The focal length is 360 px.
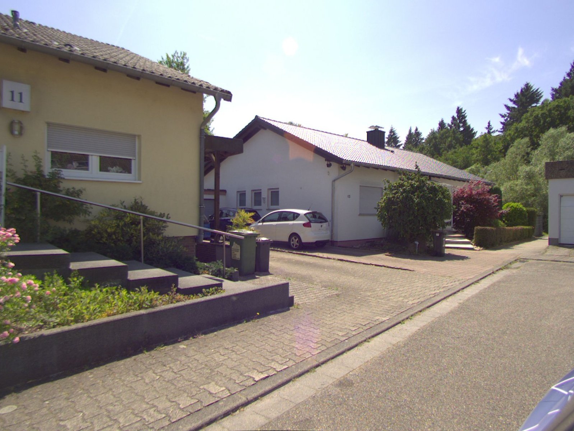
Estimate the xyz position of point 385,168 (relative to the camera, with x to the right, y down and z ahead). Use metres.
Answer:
(4.78, -2.16, 17.36)

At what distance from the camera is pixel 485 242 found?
1622 cm

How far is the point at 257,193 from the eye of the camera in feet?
65.7

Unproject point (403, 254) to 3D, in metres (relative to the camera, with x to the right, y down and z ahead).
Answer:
(4.21, 1.35, 13.05)

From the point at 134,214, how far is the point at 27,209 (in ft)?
5.81

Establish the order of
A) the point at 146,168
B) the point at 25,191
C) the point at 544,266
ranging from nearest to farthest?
the point at 25,191 → the point at 146,168 → the point at 544,266

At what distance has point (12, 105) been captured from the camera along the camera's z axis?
5795mm

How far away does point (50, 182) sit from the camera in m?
5.90

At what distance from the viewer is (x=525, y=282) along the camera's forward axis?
8.10 meters

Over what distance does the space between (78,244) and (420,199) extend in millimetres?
10886

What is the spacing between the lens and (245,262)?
8662 mm

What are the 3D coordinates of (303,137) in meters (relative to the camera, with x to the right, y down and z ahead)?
(0.78, -3.51, 16.63)

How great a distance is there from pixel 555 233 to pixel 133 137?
17489 mm

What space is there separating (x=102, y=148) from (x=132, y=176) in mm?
796

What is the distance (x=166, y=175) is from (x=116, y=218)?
5.03 feet

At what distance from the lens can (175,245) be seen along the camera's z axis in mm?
7869

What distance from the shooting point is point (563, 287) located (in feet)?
24.9

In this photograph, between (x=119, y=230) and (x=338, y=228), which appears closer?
(x=119, y=230)

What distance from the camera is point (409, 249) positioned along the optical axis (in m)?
13.6

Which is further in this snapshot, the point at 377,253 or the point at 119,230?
the point at 377,253

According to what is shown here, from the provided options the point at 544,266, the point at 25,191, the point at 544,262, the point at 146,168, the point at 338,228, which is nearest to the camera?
the point at 25,191

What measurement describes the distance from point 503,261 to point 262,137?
12654 mm

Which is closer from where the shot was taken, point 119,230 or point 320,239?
point 119,230
